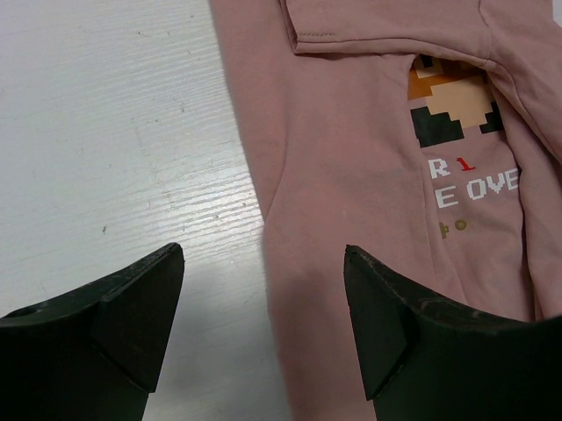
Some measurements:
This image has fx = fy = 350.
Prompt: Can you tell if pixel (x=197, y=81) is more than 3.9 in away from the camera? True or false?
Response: true

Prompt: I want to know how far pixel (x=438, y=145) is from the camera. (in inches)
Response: The camera is 9 in from pixel (x=438, y=145).

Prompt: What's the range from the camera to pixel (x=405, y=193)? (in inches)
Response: 9 in.

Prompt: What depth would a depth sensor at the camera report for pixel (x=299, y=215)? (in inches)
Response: I'd say 8 in.

